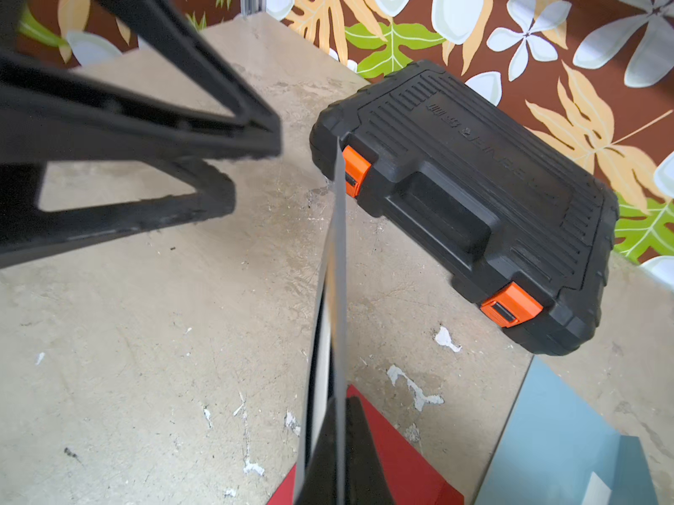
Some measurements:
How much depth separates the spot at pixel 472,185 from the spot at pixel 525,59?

0.088 m.

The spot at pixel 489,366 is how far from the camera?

0.308 m.

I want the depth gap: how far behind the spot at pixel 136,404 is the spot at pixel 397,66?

0.296 m.

